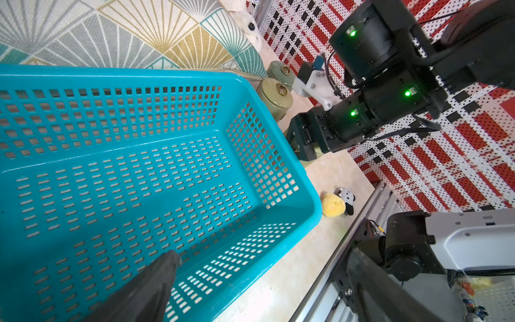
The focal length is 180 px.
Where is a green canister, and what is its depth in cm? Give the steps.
Position in the image: (274, 94)
Edges: (264, 79), (286, 112)
Span in pixels = sqrt((286 - 264)**2 + (112 - 79)**2) = 40 px
Actual span ~ 8.0 cm
Distance from the camera = focal length * actual span / span in pixels = 180 * 8.0 / 40 = 36.0 cm
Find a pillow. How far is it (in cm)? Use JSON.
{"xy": [122, 34], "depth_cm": 21.4}
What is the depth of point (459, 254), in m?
0.243
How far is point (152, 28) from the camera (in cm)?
23.4
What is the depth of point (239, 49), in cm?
33.0
